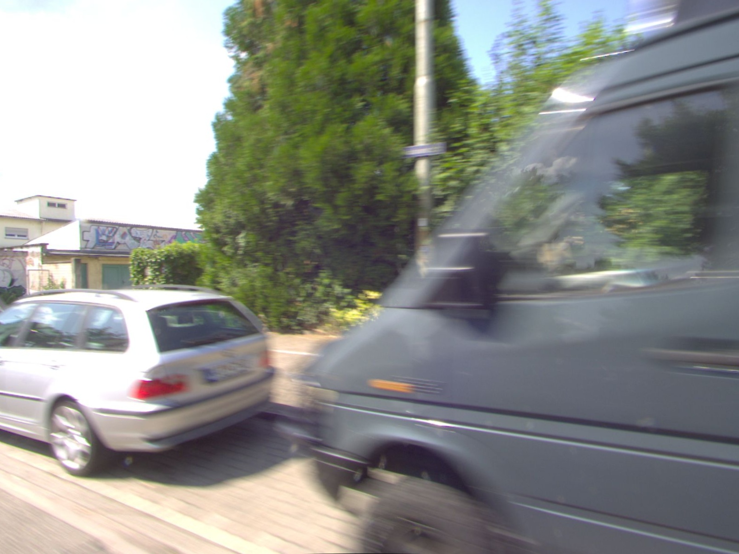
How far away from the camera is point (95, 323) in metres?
3.85

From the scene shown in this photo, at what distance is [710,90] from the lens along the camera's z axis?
139 centimetres

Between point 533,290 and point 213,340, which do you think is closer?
point 533,290

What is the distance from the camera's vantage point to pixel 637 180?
2.91 meters

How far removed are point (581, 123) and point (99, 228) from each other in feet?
110

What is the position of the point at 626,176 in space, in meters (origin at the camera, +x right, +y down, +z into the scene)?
(1.61, -0.61, 2.90)

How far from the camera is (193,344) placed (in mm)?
3588

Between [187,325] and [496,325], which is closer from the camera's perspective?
[496,325]

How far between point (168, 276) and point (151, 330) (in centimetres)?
1501

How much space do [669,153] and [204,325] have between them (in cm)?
368

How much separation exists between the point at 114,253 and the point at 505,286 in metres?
28.3

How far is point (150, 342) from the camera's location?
3482 mm

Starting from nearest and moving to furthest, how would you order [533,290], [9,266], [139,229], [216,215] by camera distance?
[533,290]
[216,215]
[9,266]
[139,229]

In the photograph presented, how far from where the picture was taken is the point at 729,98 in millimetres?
1418

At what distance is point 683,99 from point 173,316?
4162 mm

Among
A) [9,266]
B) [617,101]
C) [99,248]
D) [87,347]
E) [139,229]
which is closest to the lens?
[617,101]

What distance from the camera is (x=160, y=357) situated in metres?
3.36

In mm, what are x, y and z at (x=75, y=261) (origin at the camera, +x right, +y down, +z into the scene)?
(-13647, -666, 20856)

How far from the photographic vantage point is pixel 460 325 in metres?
1.67

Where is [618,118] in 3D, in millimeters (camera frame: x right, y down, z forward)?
(806, -491, 1492)

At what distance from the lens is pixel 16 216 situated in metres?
45.0

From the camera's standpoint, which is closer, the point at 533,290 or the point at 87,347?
the point at 533,290

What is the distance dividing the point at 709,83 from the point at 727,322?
0.66m
